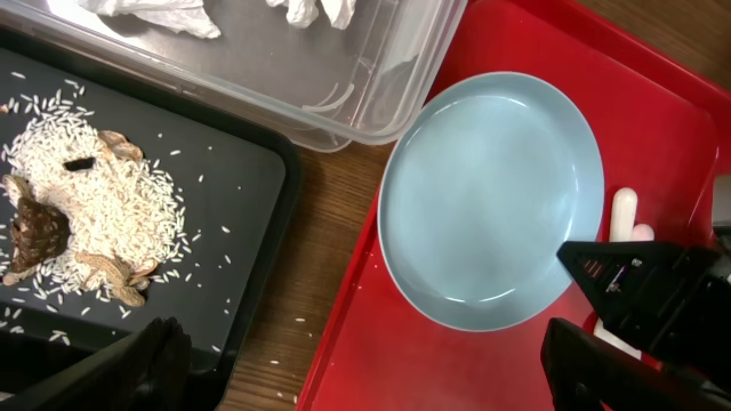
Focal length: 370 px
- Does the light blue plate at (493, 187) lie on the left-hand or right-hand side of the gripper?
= right
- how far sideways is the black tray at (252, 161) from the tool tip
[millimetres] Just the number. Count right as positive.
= -76
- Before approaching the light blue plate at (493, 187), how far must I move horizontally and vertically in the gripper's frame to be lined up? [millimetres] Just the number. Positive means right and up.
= (98, -40)
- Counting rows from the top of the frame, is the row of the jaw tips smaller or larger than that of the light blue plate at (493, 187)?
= larger
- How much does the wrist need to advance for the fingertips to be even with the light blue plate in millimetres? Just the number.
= 192
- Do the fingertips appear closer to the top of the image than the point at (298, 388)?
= yes
